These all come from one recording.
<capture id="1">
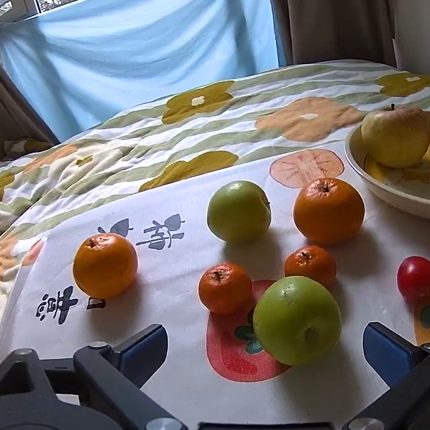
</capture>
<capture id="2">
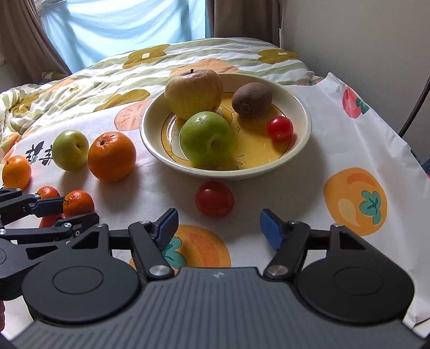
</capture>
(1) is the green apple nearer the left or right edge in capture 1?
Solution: right
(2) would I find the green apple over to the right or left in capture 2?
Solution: left
